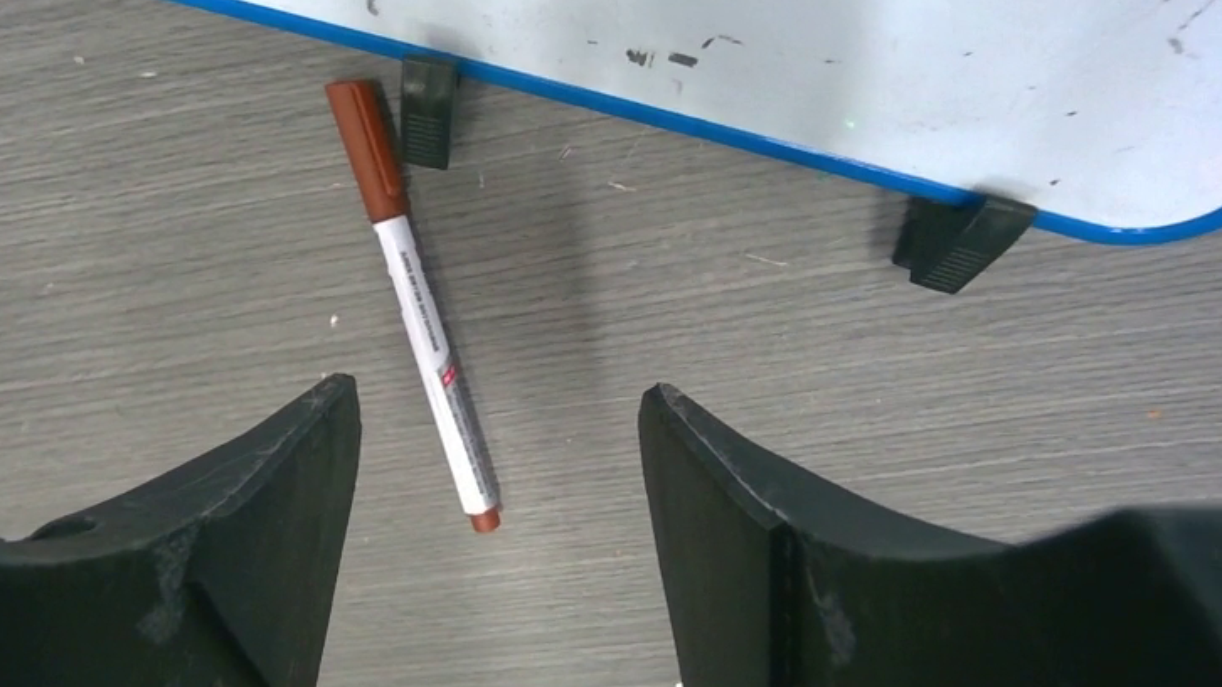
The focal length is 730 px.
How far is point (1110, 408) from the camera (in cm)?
21.2
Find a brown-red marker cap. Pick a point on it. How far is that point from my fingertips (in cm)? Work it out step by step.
Where the fingertips would meet: at (498, 400), depth ≈ 14.9 cm
Brown-red marker cap: at (350, 93), depth ≈ 20.0 cm
Ahead = object depth - fingertip depth = 20.0 - 14.9 = 5.1 cm
Right of the fingertips ≈ -4.2 cm
Down from the fingertips ≈ -7.8 cm
Total distance = √(ahead² + right² + down²) = √(5.1² + (-4.2)² + (-7.8)²) = 10.2 cm
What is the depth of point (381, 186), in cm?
20.5
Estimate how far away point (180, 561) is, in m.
0.071
